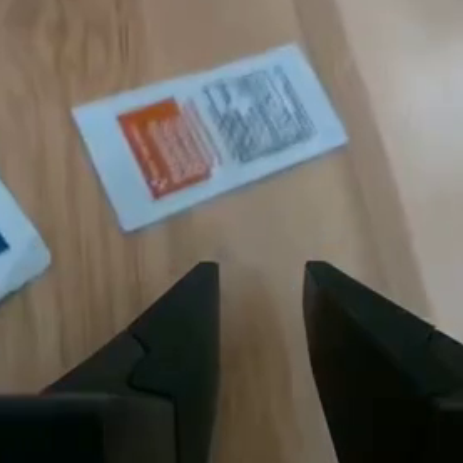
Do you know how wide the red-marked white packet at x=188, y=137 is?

3.1 centimetres

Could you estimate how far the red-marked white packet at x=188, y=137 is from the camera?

12.8 centimetres

